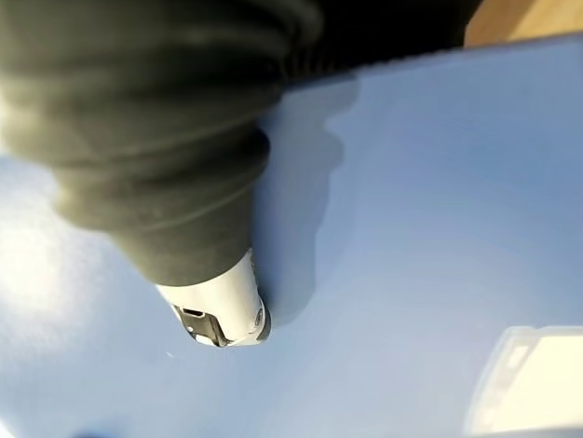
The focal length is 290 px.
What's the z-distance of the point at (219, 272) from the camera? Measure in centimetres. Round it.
13 cm
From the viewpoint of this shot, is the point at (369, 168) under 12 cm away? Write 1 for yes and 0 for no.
0
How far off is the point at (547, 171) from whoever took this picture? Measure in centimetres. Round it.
15 cm
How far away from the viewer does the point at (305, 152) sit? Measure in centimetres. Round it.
14 cm
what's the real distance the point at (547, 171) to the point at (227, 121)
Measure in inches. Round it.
6 in
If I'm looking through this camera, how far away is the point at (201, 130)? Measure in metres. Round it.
0.07 m
